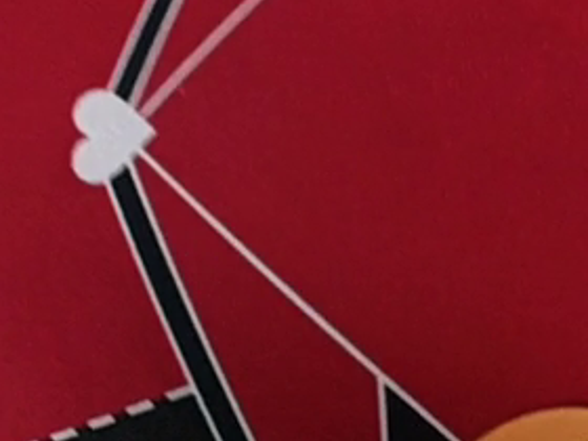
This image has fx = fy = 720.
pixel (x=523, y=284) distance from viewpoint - 112 millimetres.
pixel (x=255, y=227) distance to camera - 118 millimetres.
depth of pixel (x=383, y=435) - 110 millimetres.
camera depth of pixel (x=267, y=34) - 123 millimetres.
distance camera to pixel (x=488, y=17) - 119 millimetres.
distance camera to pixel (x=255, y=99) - 121 millimetres.
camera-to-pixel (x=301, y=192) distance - 118 millimetres.
